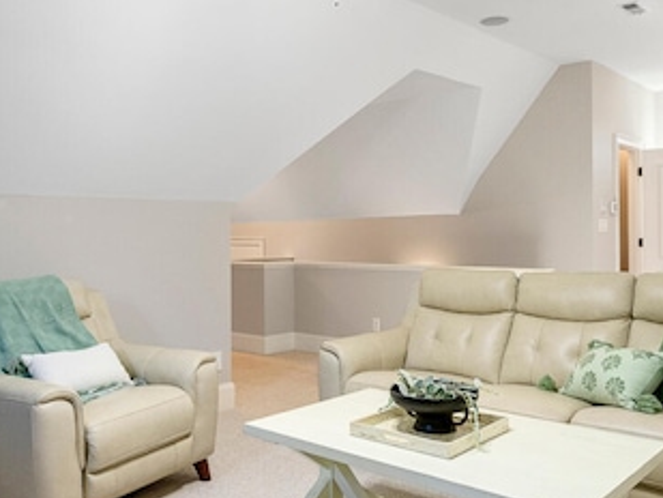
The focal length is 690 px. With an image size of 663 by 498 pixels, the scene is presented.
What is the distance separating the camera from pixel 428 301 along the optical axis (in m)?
3.88

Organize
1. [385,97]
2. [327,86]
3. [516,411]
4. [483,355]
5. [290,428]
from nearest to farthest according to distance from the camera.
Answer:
[290,428], [516,411], [483,355], [327,86], [385,97]

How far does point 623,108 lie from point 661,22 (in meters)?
1.69

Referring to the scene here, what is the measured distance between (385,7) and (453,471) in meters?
3.00

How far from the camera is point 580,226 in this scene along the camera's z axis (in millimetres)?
5818

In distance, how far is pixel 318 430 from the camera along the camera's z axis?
7.77 ft

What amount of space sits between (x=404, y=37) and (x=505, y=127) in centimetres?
195

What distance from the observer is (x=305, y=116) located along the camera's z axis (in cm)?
448

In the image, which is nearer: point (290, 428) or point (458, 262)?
point (290, 428)

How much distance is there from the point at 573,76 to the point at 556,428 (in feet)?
13.9

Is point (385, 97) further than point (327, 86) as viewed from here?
Yes

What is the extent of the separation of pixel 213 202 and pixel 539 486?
128 inches

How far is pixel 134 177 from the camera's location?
404cm

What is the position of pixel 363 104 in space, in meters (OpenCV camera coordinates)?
(0.22, -0.99, 4.71)

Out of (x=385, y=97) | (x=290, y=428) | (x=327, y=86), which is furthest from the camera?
(x=385, y=97)

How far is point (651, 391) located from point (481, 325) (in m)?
0.97

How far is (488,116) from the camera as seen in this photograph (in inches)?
225

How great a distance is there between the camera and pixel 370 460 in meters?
2.07

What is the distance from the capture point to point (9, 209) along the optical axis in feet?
11.9

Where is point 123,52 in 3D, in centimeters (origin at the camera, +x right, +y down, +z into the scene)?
(-100, -94, 331)

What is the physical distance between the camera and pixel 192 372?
3160 millimetres

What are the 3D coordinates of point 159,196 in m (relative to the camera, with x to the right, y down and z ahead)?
(-1.08, -0.33, 4.32)

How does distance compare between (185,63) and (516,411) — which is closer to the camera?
(516,411)
